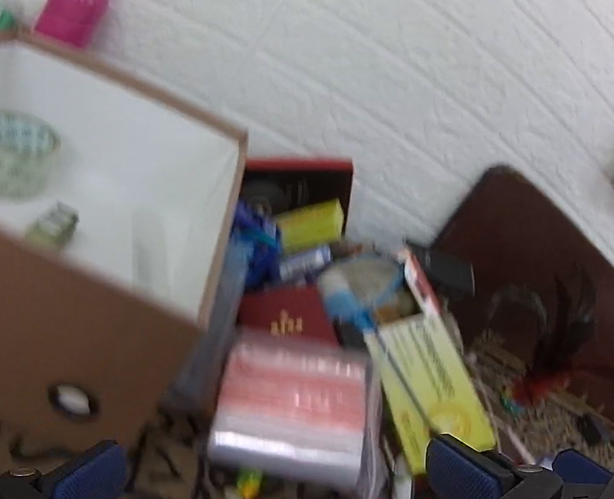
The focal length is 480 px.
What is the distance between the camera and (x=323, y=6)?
476 millimetres

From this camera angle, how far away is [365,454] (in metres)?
0.274

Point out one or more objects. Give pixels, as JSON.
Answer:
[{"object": "clear tape roll", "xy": [9, 161]}]

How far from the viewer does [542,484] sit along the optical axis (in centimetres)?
8.1

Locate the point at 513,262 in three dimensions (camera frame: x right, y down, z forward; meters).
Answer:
(0.287, 0.010, 0.622)

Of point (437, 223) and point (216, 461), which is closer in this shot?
point (216, 461)

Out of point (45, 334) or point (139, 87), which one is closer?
point (45, 334)

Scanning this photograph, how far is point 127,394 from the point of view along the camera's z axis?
0.195 metres

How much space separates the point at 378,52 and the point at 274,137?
0.156 m

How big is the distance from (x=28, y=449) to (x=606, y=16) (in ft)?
2.443

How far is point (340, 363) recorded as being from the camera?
12.23 inches

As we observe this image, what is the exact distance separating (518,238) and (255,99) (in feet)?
1.267

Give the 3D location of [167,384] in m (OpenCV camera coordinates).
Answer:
(-0.060, 0.058, 0.193)

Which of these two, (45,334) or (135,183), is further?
(135,183)

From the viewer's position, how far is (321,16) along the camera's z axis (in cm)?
48.2

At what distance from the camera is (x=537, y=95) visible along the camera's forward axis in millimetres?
538

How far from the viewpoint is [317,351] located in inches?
12.35

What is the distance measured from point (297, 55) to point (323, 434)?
0.402 m
